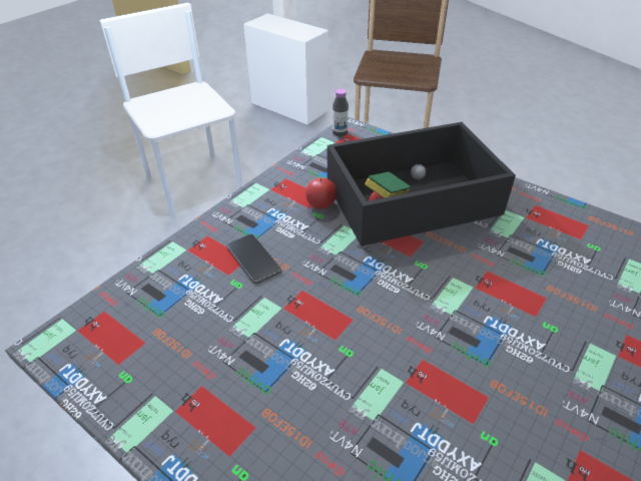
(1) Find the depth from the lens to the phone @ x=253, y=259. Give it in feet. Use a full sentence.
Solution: The phone @ x=253, y=259 appears at a camera distance of 3.9 feet.
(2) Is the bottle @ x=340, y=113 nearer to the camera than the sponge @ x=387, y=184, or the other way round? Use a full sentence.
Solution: Comparing how far the sponge @ x=387, y=184 and the bottle @ x=340, y=113 are from the camera, the nearer is the sponge.
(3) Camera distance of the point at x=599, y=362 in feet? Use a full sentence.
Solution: From the look of it, the point at x=599, y=362 is 3.2 feet from the camera.
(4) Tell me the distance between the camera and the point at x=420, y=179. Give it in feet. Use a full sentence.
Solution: The point at x=420, y=179 lies at roughly 4.6 feet from the camera.
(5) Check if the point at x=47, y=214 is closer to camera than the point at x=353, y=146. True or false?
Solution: False.
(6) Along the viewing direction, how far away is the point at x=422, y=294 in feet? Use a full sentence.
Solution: In this image, the depth of the point at x=422, y=294 is roughly 3.6 feet.
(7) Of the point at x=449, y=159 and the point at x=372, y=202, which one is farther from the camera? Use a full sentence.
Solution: Looking at the point at x=372, y=202 and the point at x=449, y=159, the one further back is the point at x=449, y=159.
